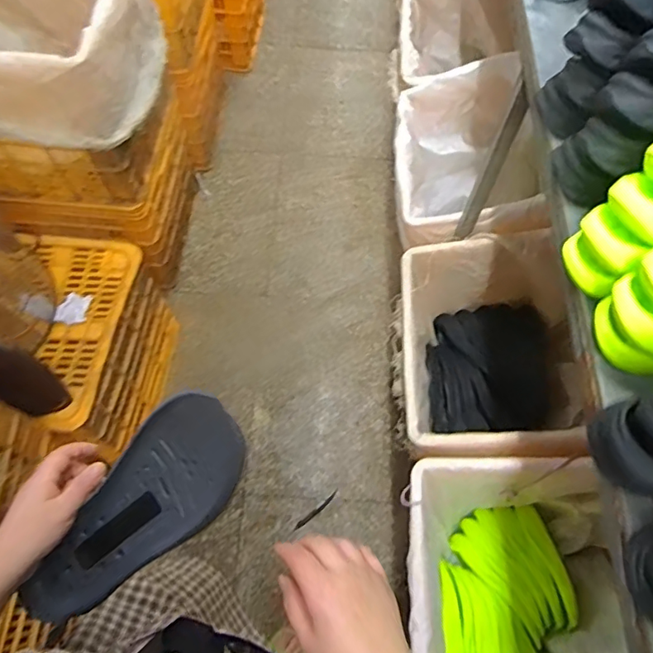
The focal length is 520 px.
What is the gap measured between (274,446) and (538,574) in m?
0.72

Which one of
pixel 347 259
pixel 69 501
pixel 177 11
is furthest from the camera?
pixel 347 259

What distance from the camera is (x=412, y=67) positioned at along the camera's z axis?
4.944 feet

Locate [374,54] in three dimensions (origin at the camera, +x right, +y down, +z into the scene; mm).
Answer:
(202, -1152, 2203)

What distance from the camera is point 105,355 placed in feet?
3.74

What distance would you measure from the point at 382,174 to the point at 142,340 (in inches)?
42.13

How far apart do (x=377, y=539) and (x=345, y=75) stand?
1805 millimetres

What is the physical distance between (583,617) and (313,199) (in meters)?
1.44

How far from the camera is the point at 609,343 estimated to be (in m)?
0.55

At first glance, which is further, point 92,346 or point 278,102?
point 278,102

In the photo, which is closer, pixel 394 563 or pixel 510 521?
pixel 510 521

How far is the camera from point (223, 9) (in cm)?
192.2

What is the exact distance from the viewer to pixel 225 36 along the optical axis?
2013 mm

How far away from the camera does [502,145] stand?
99.7 centimetres

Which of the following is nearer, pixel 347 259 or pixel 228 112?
pixel 347 259

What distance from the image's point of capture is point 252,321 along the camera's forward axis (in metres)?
1.65

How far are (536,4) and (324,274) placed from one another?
3.279 ft

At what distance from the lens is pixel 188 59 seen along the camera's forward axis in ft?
5.08

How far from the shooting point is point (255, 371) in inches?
61.49

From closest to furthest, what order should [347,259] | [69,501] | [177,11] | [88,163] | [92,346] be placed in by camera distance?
1. [69,501]
2. [92,346]
3. [88,163]
4. [177,11]
5. [347,259]

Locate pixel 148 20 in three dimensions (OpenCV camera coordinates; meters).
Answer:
(-0.425, -0.730, 1.238)

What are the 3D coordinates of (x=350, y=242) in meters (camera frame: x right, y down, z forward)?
(0.081, -0.288, 1.780)

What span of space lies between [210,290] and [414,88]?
33.58 inches
